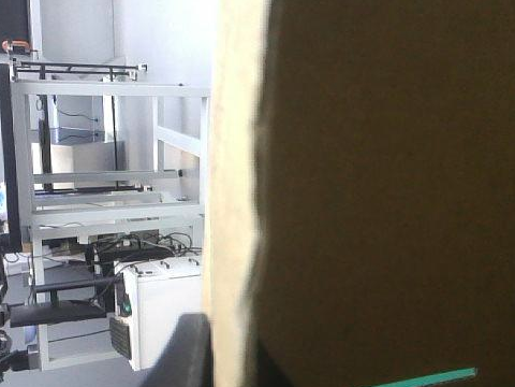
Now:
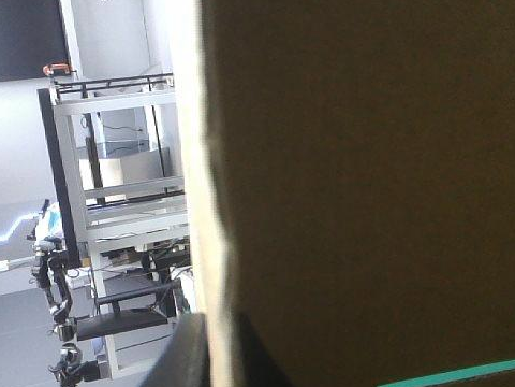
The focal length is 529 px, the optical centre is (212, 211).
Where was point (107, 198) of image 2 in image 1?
[55, 185]
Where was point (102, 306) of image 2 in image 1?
[39, 295]
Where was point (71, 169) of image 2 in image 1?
[22, 150]
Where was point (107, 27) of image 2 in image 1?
[73, 11]
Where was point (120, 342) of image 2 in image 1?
[54, 333]
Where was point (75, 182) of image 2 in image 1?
[25, 164]
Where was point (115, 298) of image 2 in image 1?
[54, 287]
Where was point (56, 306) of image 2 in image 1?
out of view
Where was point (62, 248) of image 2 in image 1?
[3, 231]
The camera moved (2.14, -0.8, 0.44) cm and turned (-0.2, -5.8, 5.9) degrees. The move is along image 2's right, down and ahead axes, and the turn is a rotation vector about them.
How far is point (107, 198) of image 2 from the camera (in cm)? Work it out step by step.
Same point in image 1: (55, 185)
Lens distortion: small
Without the rotation = (55, 185) rotated by (0.2, 5.8, -5.9) degrees = (110, 197)
Parallax in x = 110 - 107 = 3 px, too small to triangulate
Depth by eye: about 378.9 cm
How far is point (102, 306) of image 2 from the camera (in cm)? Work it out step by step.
Same point in image 1: (39, 295)
Lens distortion: small
Without the rotation = (39, 295) rotated by (0.2, 5.8, -5.9) degrees = (106, 305)
Parallax in x = 106 - 102 = 4 px, too small to triangulate
Depth by eye: about 284.3 cm
